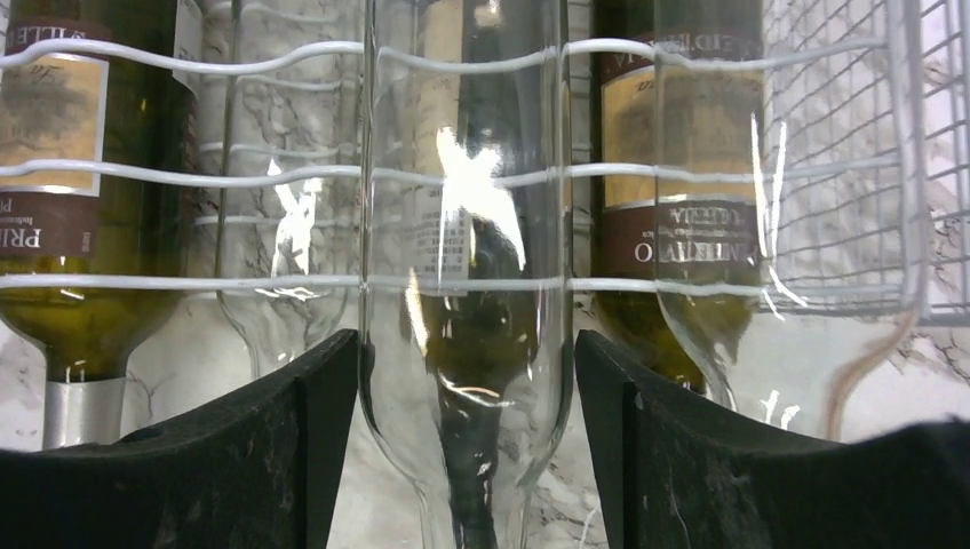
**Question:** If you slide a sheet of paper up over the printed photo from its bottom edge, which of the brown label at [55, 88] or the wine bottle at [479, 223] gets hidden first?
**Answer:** The wine bottle

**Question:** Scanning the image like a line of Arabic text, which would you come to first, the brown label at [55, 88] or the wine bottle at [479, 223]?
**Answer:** The wine bottle

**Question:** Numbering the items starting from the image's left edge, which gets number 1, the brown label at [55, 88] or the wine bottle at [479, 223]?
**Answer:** The brown label

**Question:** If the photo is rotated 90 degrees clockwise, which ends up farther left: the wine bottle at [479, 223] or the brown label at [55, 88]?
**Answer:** The wine bottle

